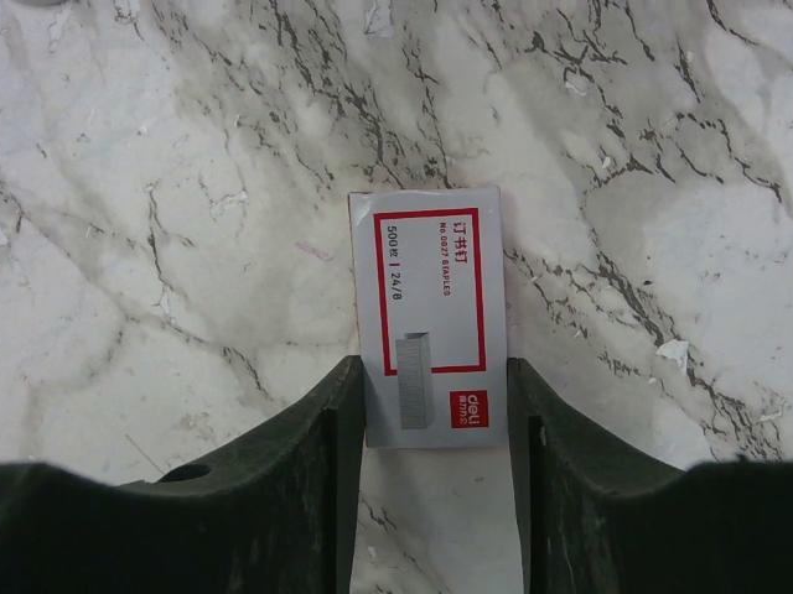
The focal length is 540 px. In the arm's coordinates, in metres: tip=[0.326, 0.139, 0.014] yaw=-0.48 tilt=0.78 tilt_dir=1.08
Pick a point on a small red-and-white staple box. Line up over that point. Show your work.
Small red-and-white staple box: pixel (429, 297)
Going straight down, the gripper lands at: (441, 368)
Gap right in the image ≈ -0.003 m
Gap up in the image ≈ 0.020 m
Image right, in the arm's axes = (cos(yaw), sin(yaw)) = (cos(-0.48), sin(-0.48)) = (0.887, -0.462)
Image up, in the arm's axes = (-sin(yaw), cos(yaw)) = (0.462, 0.887)
Move = gap right × image right + gap up × image up = -0.003 × (0.887, -0.462) + 0.020 × (0.462, 0.887) = (0.007, 0.019) m
Target = tip + move = (0.326, 0.139) + (0.007, 0.019) = (0.333, 0.158) m
Length of the move = √(0.007² + 0.019²) = 0.02025 m
Lined up to begin with (within 0.02 m)? 0.02025 ≥ 0.02, so no
